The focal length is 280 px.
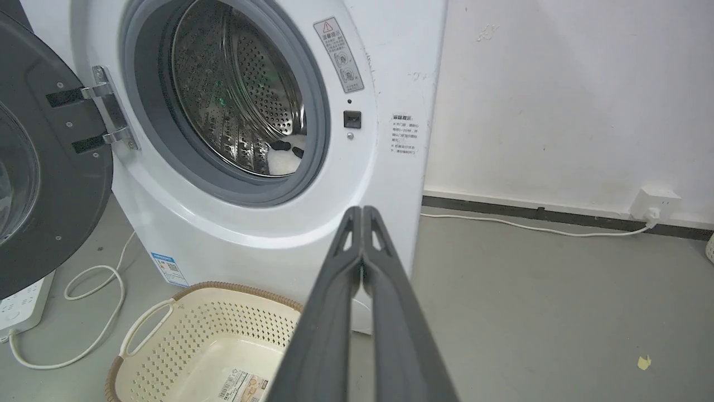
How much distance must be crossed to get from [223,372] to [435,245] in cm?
62.0

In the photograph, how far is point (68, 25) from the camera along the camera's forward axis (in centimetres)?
36.4

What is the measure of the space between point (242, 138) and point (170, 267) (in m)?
0.365

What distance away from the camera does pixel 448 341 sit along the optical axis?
58.9 centimetres

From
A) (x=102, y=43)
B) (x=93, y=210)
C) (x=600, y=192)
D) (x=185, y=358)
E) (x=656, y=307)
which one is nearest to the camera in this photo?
(x=102, y=43)

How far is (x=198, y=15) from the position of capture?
42.2 centimetres

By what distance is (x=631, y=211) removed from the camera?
2.640 feet

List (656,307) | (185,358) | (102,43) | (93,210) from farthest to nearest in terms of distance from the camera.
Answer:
(656,307)
(185,358)
(93,210)
(102,43)

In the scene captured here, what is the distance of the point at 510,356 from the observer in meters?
0.558

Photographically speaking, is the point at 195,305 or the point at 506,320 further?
the point at 506,320

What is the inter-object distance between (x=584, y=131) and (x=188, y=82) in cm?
96.5

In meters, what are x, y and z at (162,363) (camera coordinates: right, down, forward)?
(-0.357, 0.305, 0.491)

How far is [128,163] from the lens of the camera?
1.621ft

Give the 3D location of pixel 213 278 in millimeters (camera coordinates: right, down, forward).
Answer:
(-323, 181, 618)

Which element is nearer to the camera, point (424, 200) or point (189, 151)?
point (189, 151)

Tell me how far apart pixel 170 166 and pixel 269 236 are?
0.215 metres

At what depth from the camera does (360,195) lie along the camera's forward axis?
385 mm

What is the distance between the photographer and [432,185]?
951 mm

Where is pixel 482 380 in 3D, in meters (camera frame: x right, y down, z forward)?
(0.250, 0.357, 0.524)

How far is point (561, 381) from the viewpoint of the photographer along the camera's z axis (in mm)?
513

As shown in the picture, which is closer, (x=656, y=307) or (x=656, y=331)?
(x=656, y=331)

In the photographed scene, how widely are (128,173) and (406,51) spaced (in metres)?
0.537

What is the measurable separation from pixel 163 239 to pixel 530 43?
98.2 cm
